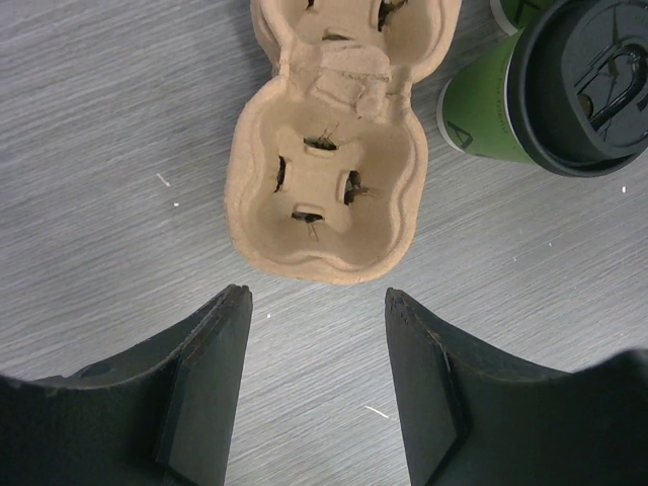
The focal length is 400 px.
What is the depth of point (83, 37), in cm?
23.6
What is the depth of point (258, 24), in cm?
19.8
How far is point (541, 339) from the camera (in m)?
0.348
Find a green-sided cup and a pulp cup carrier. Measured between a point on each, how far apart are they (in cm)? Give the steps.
Green-sided cup: pixel (542, 96), depth ~ 18.0 cm
Pulp cup carrier: pixel (324, 172), depth ~ 24.8 cm
Gap across the image ~ 10.2 cm
Depth gap = 24.8 - 18.0 = 6.8 cm
Distance = sqrt(gap across the image**2 + depth gap**2) = sqrt(10.2**2 + 6.8**2) = 12.3 cm
